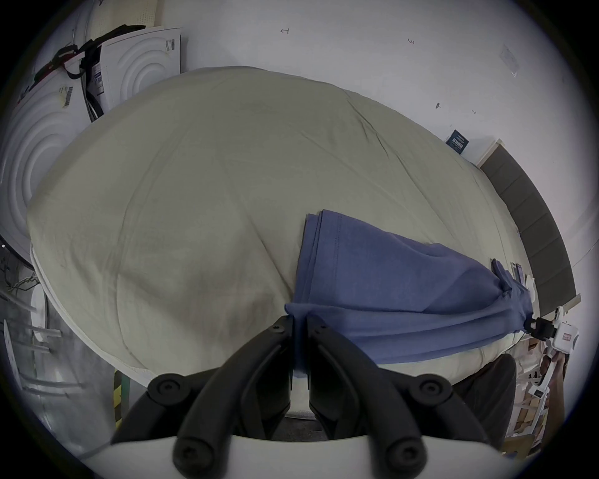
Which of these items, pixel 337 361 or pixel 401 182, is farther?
pixel 401 182

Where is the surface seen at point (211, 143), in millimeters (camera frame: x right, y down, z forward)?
(-130, -143, 217)

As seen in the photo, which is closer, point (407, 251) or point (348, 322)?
point (348, 322)

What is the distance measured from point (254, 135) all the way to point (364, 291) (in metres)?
0.267

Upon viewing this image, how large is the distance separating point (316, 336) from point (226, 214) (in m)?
0.140

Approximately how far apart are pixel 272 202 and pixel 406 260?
0.155m

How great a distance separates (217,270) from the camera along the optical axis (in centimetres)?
13.8

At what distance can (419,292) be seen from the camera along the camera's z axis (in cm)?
15.0

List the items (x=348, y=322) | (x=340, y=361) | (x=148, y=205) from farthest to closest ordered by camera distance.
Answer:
1. (x=148, y=205)
2. (x=348, y=322)
3. (x=340, y=361)

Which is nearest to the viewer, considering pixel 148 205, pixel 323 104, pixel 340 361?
pixel 340 361

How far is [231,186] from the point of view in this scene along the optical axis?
0.607 feet

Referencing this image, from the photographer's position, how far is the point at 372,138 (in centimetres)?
34.0

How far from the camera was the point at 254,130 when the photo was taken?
0.829 ft

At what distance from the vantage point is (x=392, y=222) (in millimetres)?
215

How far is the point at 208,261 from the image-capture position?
139mm

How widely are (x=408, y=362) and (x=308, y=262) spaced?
0.142m

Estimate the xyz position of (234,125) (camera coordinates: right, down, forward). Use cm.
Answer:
(-11.2, -19.7, 25.1)

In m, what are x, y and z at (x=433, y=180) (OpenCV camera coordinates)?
(0.317, -0.142, 0.329)

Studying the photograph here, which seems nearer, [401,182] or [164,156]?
[164,156]

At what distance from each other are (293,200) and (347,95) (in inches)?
27.77

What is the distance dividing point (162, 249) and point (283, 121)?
0.297 meters

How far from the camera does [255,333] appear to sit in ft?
0.395

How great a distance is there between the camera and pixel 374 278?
0.501 ft
